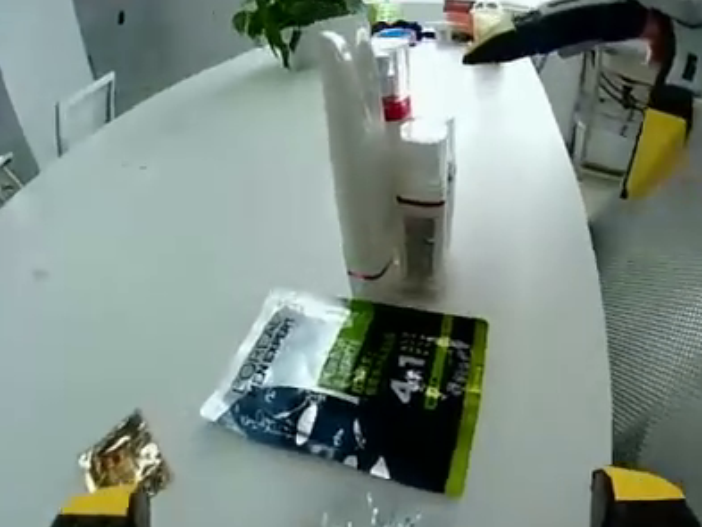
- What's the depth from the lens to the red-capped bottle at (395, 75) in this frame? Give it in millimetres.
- 210 millimetres
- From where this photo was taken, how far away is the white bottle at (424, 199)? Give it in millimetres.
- 210 millimetres
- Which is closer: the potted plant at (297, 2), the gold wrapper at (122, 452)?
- The gold wrapper
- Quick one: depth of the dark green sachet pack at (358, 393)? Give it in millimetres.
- 211 millimetres
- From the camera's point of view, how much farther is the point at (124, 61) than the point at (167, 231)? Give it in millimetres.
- 2093 millimetres
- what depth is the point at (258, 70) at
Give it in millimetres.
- 1021 millimetres
